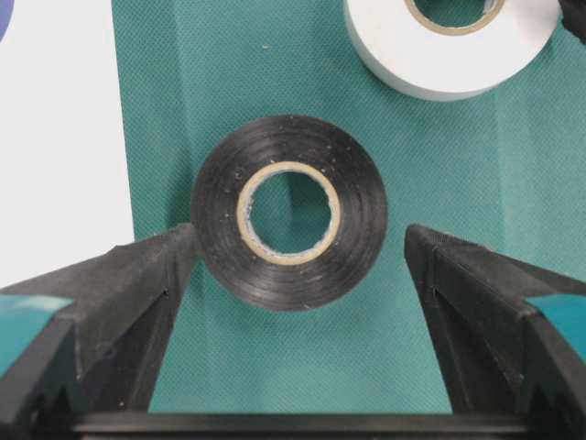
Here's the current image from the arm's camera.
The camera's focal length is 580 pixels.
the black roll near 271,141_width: 7 cm.
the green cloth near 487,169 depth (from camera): 22 cm.
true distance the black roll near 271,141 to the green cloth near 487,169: 8 cm.
